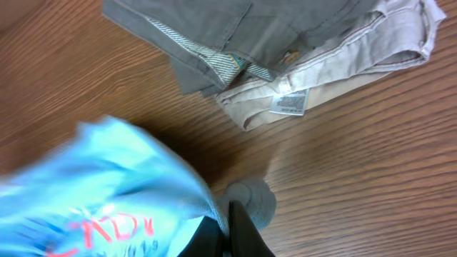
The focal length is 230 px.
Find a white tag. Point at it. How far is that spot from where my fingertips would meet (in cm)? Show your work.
Where the fingertips would meet: at (225, 212), depth ≈ 9.5 cm
White tag: at (289, 104), depth ≈ 24.5 cm
Forward = object depth - fingertip depth = 24.5 - 9.5 = 15.0 cm
Right of the fingertips ≈ 6.7 cm
Down from the fingertips ≈ -5.9 cm
Straight-line distance = √(forward² + right² + down²) = √(15.0² + 6.7² + (-5.9)²) = 17.5 cm
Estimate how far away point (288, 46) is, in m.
0.170
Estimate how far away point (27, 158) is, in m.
0.388
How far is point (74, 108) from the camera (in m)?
0.353
